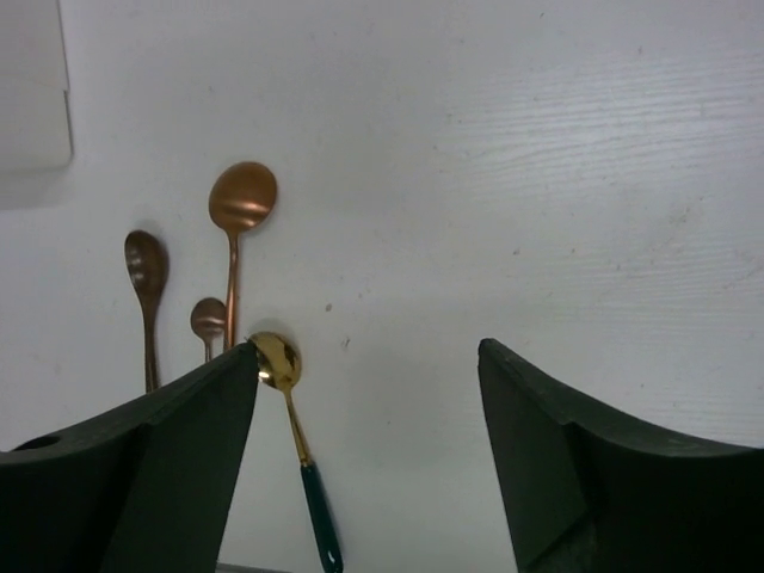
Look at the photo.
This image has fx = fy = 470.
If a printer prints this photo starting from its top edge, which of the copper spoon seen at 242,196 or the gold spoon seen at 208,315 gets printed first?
the copper spoon
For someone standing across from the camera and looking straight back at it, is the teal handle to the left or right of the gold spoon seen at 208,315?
left
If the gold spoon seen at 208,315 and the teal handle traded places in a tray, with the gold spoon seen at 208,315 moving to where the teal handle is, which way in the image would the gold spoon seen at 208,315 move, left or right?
right
